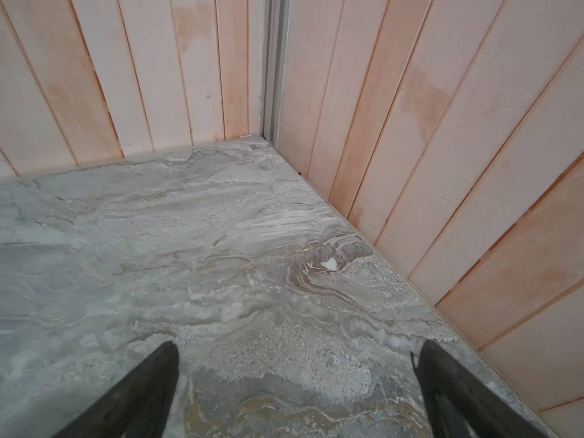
Q: Need the closer of pixel [378, 126] and pixel [442, 145] to the camera.
A: pixel [442, 145]
Q: For my depth test, please say which of pixel [173, 150] and pixel [438, 31] is the farther object.
A: pixel [173, 150]
Q: What distance separates pixel [18, 285] from the camera? Roughly is fine.
A: about 248 mm
Q: How far from the camera would you say pixel [308, 367] is? Roughly is fine.
A: about 231 mm
Q: Pixel [262, 260] is how far from the camera? Roughly is fine.
A: about 305 mm
